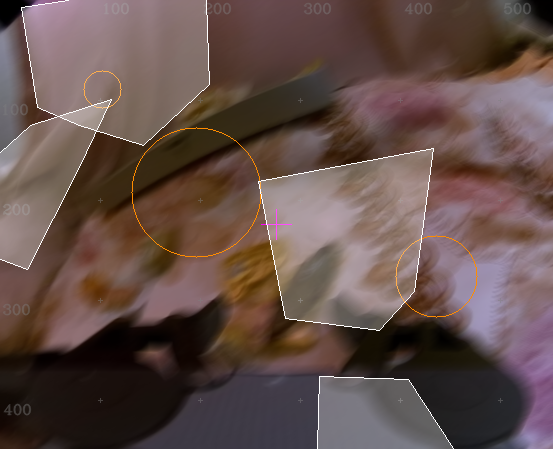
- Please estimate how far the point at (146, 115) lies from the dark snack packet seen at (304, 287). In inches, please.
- 21.4in
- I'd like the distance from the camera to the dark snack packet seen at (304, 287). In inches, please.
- 6.3in
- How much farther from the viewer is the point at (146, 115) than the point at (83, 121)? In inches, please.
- 5.2in
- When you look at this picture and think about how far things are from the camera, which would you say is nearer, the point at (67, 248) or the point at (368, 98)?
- The point at (368, 98)
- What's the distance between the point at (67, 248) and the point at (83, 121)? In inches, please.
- 10.3in
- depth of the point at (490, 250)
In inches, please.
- 5.0in
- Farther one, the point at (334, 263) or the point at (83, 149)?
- The point at (83, 149)
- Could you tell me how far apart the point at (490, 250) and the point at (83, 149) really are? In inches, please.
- 24.6in
